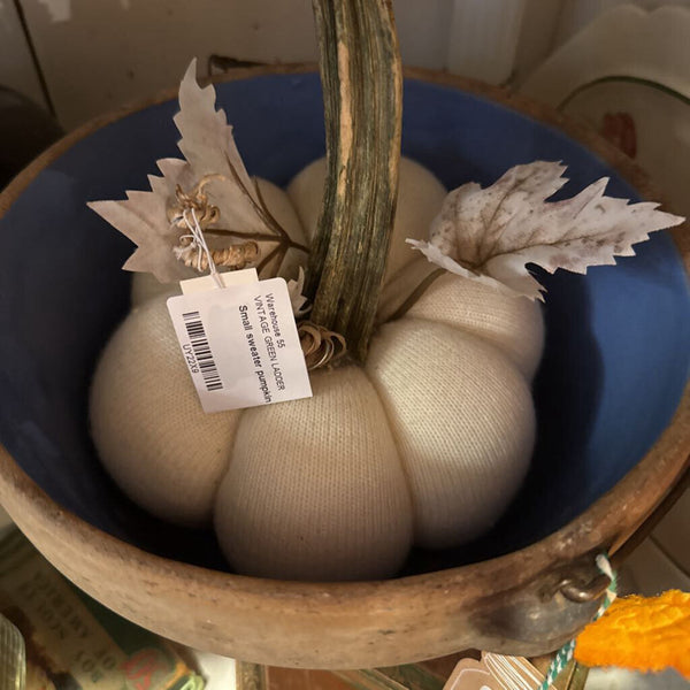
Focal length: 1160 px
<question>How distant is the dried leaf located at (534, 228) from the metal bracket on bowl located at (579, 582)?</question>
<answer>around 14.1 cm</answer>
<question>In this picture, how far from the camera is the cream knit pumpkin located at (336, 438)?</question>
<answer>around 43.3 cm</answer>
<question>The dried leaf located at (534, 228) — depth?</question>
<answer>around 45.0 cm</answer>
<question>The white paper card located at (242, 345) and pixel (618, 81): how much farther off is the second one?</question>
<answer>around 14.9 cm</answer>
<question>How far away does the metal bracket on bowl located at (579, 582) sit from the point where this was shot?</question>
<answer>around 38.2 cm</answer>
